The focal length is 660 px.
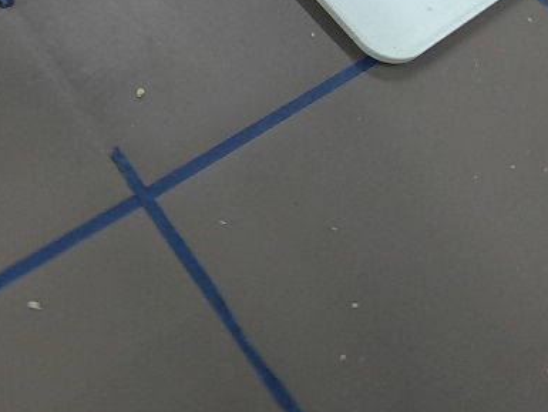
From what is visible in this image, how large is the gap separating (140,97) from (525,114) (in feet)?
1.003

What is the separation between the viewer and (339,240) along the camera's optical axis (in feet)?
1.498

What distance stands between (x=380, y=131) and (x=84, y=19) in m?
0.233

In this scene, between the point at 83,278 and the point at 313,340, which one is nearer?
the point at 83,278

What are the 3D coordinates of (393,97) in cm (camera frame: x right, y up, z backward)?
(9.1, 8.3, -51.2)

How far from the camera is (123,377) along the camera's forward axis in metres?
0.386

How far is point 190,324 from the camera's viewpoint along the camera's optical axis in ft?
1.337

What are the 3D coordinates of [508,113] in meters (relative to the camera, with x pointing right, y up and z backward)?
(0.185, 0.074, -0.537)

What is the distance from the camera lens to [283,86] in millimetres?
490

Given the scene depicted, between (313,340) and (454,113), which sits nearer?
(313,340)

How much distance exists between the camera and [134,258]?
412 millimetres

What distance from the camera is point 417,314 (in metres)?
0.452

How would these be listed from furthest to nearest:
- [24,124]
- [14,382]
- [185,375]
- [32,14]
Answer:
[32,14]
[24,124]
[185,375]
[14,382]

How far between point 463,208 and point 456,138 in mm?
57

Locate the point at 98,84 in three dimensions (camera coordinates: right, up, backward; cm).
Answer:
(-12.2, 8.4, -44.9)

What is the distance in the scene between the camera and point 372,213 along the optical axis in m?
0.471

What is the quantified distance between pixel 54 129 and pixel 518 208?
0.339m

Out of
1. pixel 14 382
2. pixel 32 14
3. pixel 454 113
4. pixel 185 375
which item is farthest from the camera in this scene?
pixel 454 113

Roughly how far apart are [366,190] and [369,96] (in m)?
0.079

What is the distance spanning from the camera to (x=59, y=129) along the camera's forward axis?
429 millimetres

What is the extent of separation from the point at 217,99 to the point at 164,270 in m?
0.132

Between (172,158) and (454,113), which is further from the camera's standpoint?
(454,113)

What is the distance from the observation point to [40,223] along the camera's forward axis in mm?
404
